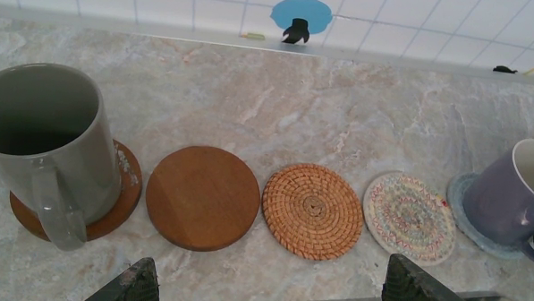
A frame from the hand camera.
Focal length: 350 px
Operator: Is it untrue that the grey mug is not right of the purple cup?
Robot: no
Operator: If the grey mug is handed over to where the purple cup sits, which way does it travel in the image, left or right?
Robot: right
